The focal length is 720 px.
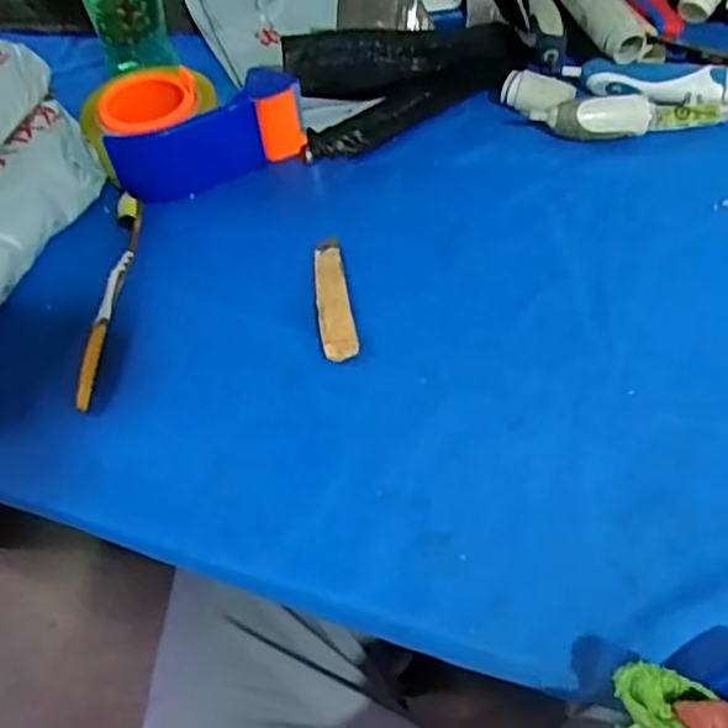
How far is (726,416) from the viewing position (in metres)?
0.43

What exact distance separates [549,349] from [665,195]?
170 mm

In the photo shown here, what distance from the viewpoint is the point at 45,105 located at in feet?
1.78

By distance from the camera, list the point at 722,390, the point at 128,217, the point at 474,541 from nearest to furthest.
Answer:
the point at 474,541 < the point at 722,390 < the point at 128,217

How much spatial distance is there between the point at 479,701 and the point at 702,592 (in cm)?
65.6

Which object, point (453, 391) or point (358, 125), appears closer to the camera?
point (453, 391)

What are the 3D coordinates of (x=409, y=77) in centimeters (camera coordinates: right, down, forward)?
(3.8, -24.3, 61.2)

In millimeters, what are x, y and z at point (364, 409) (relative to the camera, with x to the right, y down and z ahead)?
(0, 27, 442)

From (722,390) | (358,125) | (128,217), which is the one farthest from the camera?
(358,125)

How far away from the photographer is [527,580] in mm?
378

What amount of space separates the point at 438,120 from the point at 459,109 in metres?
0.02

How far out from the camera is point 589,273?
0.50 m

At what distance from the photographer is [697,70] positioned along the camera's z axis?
578 millimetres

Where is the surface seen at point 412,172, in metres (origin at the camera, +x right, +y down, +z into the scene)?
(0.038, -0.149, 0.561)

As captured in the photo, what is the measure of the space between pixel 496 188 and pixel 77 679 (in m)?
0.87

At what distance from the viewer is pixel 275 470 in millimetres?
420

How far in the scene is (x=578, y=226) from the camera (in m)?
0.52

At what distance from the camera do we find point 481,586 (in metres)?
0.38

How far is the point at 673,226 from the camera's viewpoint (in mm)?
513

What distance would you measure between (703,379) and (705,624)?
0.500 ft

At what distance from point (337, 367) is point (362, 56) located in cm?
28.4

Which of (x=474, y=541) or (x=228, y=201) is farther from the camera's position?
(x=228, y=201)

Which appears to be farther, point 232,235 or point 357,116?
point 357,116
